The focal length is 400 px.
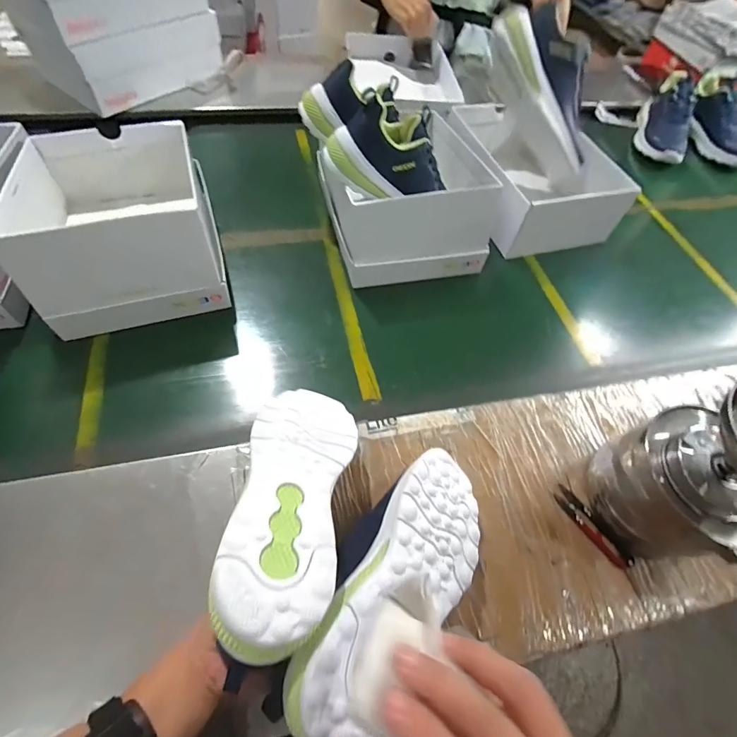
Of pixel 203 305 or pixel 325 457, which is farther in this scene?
pixel 203 305

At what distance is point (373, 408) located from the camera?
53.1 centimetres

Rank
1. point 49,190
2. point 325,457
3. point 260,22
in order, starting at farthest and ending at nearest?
point 260,22 → point 49,190 → point 325,457

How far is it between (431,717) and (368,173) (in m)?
0.570

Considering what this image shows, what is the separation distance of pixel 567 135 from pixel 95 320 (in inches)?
29.32

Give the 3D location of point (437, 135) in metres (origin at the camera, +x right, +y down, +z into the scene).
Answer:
(0.130, -0.439, 0.747)

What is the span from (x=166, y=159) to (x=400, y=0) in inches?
26.61

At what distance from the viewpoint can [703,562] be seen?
45.0cm

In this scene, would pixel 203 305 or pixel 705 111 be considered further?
pixel 705 111

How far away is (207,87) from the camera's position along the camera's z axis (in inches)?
35.56

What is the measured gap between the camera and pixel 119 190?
71.3 centimetres

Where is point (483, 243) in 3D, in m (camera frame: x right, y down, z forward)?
(0.186, -0.202, 0.638)

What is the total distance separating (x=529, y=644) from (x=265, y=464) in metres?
0.313

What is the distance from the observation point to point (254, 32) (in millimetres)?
1413

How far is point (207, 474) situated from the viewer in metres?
0.444

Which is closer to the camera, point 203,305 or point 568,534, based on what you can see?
point 568,534

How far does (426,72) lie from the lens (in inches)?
41.38

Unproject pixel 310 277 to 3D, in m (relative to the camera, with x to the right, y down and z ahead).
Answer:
(-0.095, -0.150, 0.656)

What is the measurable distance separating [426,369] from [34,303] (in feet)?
1.665

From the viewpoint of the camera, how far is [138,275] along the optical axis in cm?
52.2

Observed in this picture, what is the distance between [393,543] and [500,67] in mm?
739

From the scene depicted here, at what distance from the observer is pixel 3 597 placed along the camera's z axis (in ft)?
1.260

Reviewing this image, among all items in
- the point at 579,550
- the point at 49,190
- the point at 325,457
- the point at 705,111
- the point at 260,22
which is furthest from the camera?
the point at 260,22
